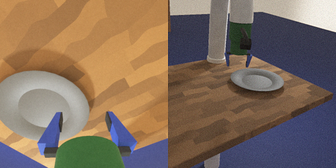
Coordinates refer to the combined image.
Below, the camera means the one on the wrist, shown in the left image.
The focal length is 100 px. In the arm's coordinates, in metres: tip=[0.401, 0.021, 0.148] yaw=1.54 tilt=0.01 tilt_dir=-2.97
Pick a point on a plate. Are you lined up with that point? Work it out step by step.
Plate: at (40, 103)
Where the gripper would land: (81, 83)
Gap right in the image ≈ -0.098 m
Gap up in the image ≈ -0.051 m
Image right, in the arm's axes = (cos(yaw), sin(yaw)) = (cos(1.54), sin(1.54)) = (0.031, 1.000)
Image up, in the arm's axes = (-sin(yaw), cos(yaw)) = (-1.000, 0.031)
Move = gap right · image right + gap up · image up = -0.098 · (0.031, 1.000) + (-0.051) · (-1.000, 0.031) = (0.048, -0.100) m
Goal = tip + move = (0.401, 0.021) + (0.048, -0.100) = (0.449, -0.079) m
Length of the move = √(0.048² + (-0.100)²) = 0.111 m
Lined up (within 0.02 m)? 0.111 ≥ 0.02, so no
